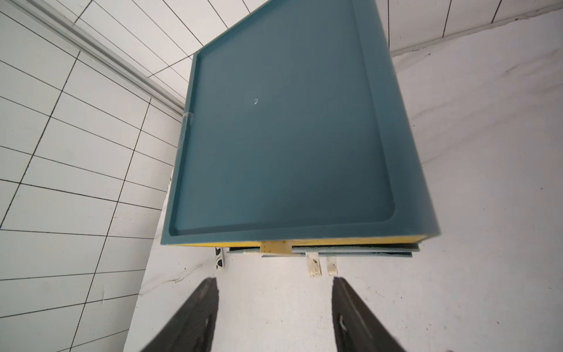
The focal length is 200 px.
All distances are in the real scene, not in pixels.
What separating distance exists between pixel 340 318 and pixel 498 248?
25.9 centimetres

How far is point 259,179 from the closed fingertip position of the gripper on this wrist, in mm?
63

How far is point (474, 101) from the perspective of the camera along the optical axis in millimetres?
268

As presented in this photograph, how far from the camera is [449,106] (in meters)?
0.28

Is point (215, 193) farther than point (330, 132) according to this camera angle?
Yes

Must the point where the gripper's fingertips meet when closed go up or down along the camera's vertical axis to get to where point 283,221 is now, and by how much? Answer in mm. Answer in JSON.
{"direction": "up", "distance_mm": 26}

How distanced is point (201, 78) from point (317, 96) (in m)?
0.15

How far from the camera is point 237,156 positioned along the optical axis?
151 mm

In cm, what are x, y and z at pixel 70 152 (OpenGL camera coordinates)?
(-45.4, 4.8, -43.8)

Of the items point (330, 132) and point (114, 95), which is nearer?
point (330, 132)

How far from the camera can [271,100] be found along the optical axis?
14.9cm

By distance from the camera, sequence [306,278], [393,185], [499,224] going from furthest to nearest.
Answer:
1. [306,278]
2. [499,224]
3. [393,185]

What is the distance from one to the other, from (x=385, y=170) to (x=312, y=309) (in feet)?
0.90

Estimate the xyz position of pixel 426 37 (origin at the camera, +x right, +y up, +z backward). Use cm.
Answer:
(25.4, 21.5, -32.6)

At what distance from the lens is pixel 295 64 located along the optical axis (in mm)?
146

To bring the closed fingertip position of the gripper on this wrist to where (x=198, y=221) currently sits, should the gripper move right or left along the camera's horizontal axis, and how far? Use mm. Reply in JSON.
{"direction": "left", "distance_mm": 59}

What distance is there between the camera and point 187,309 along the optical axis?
73 mm

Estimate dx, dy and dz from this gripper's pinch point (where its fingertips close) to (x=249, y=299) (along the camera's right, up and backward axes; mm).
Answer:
(-45, -154, -254)

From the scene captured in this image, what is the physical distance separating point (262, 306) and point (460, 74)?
0.45m

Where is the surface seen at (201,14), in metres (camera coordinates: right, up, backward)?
(-0.139, 0.289, -0.378)

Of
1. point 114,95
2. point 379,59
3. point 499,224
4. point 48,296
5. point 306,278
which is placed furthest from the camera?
point 114,95

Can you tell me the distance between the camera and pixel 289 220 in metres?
0.11

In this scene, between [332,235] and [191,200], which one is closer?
[332,235]

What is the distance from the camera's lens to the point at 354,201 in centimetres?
9.8

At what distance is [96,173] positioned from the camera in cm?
47.7

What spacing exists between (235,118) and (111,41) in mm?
520

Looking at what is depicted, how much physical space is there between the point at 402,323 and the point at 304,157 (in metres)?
0.25
